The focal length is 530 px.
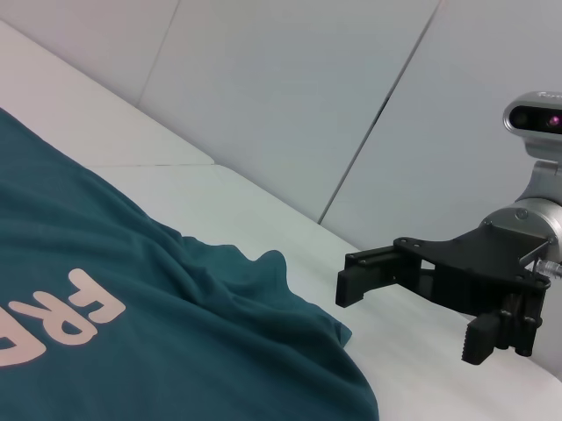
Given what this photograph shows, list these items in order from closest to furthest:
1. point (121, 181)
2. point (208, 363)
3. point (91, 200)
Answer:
point (208, 363), point (91, 200), point (121, 181)

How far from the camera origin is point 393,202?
0.779 metres

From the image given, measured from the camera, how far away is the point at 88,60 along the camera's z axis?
3.141ft

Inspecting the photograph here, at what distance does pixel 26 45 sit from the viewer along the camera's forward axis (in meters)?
0.930

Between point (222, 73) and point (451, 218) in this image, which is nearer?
point (451, 218)

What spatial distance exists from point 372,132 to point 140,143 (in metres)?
0.332

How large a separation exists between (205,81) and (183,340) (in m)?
0.587

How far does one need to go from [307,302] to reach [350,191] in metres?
0.323

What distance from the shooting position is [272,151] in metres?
0.841

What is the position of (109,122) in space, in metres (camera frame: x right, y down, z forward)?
(-0.237, -0.132, 0.770)

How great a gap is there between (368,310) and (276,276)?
0.152 metres

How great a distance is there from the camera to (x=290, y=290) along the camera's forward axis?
21.04 inches

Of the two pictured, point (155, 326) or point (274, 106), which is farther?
point (274, 106)

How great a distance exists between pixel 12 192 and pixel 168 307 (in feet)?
0.515

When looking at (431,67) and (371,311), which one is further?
(431,67)

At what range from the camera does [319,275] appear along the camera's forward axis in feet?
2.029

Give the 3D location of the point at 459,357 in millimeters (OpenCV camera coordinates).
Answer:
(205, 159, 599)

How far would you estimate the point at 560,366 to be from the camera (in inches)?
28.28

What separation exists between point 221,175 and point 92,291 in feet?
1.471

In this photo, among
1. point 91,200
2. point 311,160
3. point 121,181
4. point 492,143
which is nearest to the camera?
point 91,200

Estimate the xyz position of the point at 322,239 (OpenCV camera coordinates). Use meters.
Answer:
(0.067, 0.036, 0.756)

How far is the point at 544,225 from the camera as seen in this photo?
37.0 cm

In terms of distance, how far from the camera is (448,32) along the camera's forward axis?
726mm
